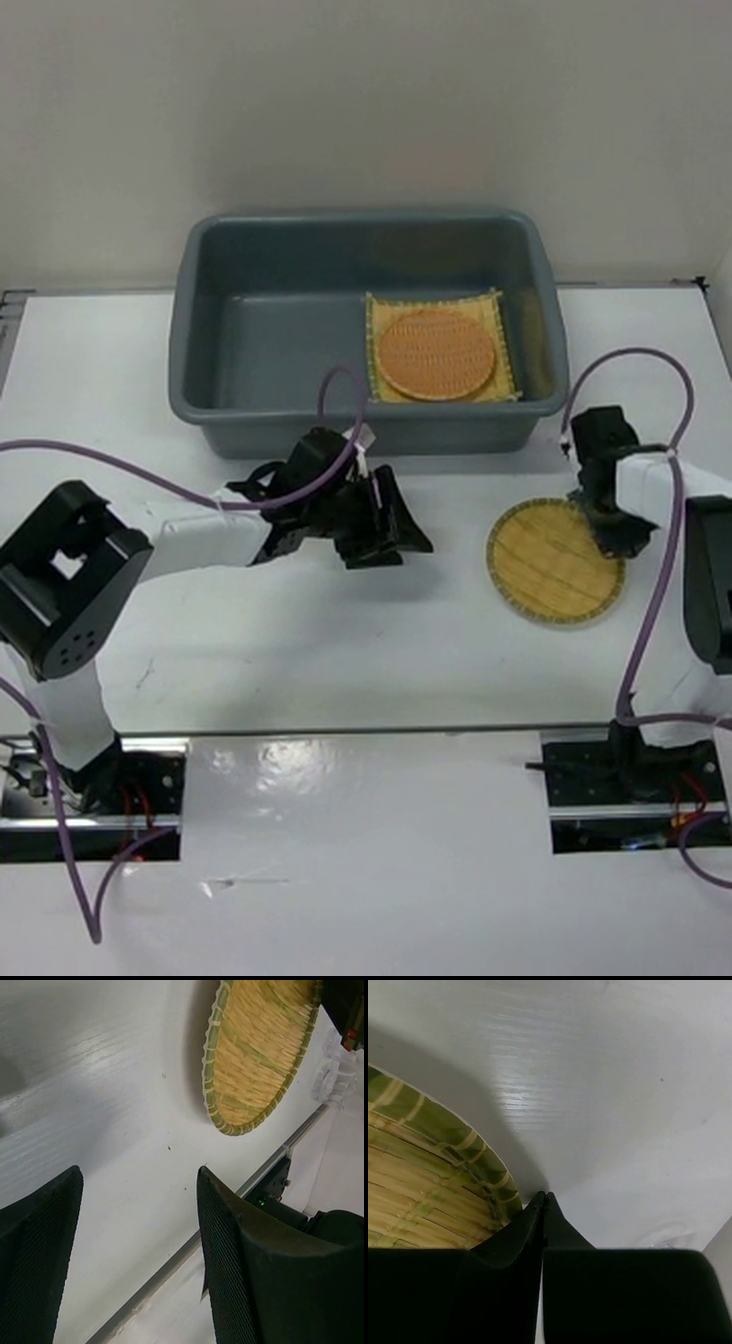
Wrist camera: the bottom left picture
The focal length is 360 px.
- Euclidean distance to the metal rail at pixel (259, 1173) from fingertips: 13.0 inches.
